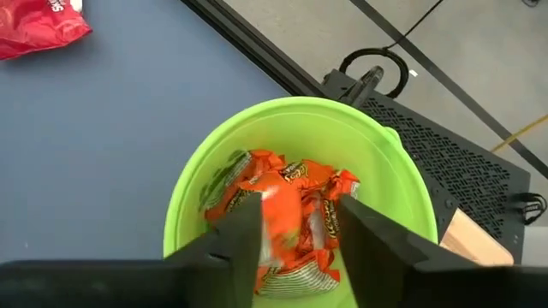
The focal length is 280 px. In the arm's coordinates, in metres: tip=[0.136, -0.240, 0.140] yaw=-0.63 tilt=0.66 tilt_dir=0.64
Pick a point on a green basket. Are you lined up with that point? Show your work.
Green basket: at (294, 192)
Going straight down, the gripper lands at: (268, 212)
Gap right in the picture ≈ 0.019 m
Gap up in the picture ≈ 0.014 m
Picture right, in the arm's axes = (cos(yaw), sin(yaw)) = (cos(-0.63), sin(-0.63)) = (0.808, -0.589)
Picture up, in the arm's axes = (-sin(yaw), cos(yaw)) = (0.589, 0.808)
Move = gap right * picture right + gap up * picture up = 0.019 * (0.808, -0.589) + 0.014 * (0.589, 0.808) = (0.024, 0.000) m
New position = tip + move = (0.136, -0.240) + (0.024, 0.000) = (0.160, -0.240) m
Distance to move = sqrt(0.024^2 + 0.000^2) = 0.024 m
Lined up (within 0.02 m)? 0.024 >= 0.02, so no
